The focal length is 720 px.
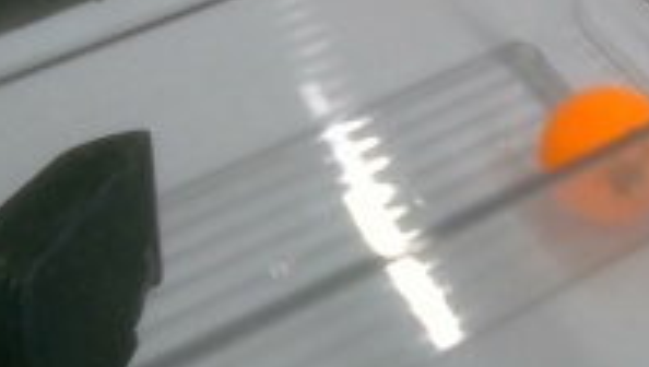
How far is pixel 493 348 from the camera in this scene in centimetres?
21.1

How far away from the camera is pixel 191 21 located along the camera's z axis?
0.20 metres

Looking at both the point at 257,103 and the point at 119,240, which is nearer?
the point at 119,240

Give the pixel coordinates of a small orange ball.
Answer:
(608, 152)

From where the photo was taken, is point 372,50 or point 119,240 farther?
point 372,50

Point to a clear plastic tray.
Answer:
(322, 57)

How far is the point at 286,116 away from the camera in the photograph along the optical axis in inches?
9.91

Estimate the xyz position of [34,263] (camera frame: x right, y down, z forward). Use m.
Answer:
(-0.026, 0.007, 0.066)

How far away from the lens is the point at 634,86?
223 mm

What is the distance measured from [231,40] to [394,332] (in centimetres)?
9.9

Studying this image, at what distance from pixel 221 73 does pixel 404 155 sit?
70mm

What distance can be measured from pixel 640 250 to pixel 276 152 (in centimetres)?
12.5

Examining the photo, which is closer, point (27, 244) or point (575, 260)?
point (27, 244)

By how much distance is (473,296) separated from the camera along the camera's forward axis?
21.5cm

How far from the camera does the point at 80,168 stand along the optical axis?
0.08m

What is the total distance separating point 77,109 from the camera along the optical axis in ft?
0.68

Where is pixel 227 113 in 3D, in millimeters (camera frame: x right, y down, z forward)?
(-31, -23, 235)

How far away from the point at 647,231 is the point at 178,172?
0.508 ft

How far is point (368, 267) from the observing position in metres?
0.15
